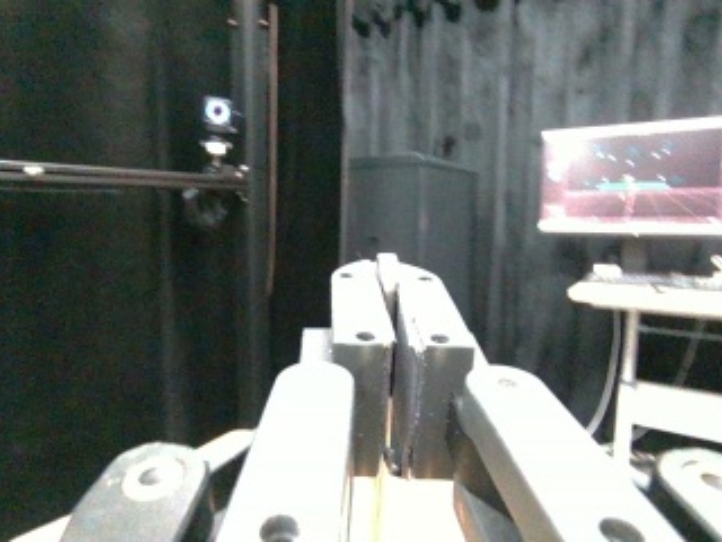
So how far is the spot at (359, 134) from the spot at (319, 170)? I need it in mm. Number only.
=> 949
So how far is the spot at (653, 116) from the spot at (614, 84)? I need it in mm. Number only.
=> 177
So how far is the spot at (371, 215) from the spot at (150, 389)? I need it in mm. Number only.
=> 893
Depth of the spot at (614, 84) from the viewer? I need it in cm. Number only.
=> 180.7
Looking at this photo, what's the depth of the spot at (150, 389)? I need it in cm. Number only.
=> 142.1
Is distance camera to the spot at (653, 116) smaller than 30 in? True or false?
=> False
